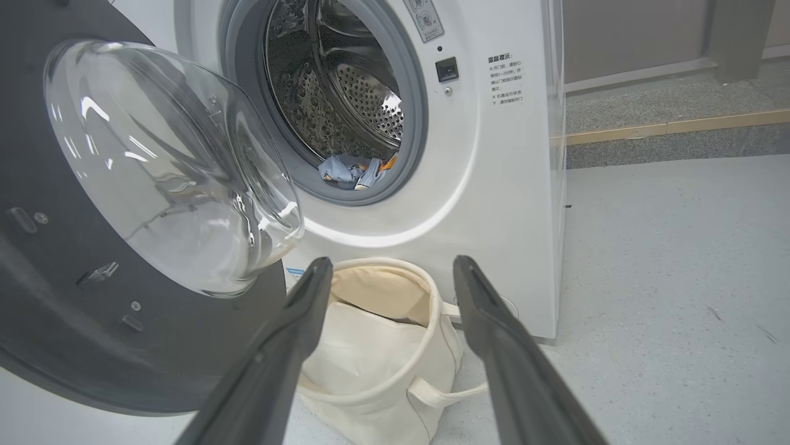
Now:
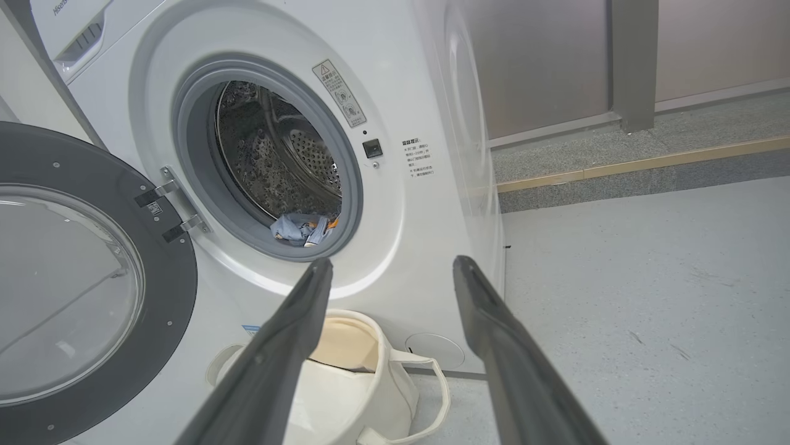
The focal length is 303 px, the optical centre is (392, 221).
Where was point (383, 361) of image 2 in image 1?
[436, 315]
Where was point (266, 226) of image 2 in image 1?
[314, 167]
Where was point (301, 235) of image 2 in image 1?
[351, 177]
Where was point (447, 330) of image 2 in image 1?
[505, 288]
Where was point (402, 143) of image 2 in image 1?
[488, 60]
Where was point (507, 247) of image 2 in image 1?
[568, 207]
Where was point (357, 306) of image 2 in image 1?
[407, 256]
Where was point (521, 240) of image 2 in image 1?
[585, 199]
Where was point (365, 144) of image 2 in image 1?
[438, 65]
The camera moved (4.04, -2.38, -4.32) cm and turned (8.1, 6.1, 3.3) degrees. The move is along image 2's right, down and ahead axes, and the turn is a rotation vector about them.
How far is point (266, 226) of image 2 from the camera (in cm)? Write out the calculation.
Same point in image 1: (314, 167)
Lens distortion: small
Corrected for the turn = (314, 167) rotated by (-8.1, -6.1, -3.3) degrees = (278, 215)
Parallax in x = 278 − 266 = 12 px
Pixels from centre = 278 − 392 = -114 px
Depth = (focal length × move right − pixels from centre × move ahead) ÷ parallax = (303 × 4.04 − (-114) × (-4.32)) ÷ 12 = (1224.12 − 492.48) ÷ 12 = 731.64 ÷ 12 = 61.0 cm
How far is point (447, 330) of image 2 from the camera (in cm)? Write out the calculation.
Same point in image 1: (505, 288)
Lens distortion: small
Corrected for the turn = (505, 288) rotated by (-8.1, -6.1, -3.3) degrees = (478, 326)
Parallax in x = 478 − 447 = 31 px
Pixels from centre = 478 − 392 = 86 px
Depth = (focal length × move right − pixels from centre × move ahead) ÷ parallax = (303 × 4.04 − 86 × (-4.32)) ÷ 31 = (1224.12 − (-371.52)) ÷ 31 = 1595.64 ÷ 31 = 51.5 cm
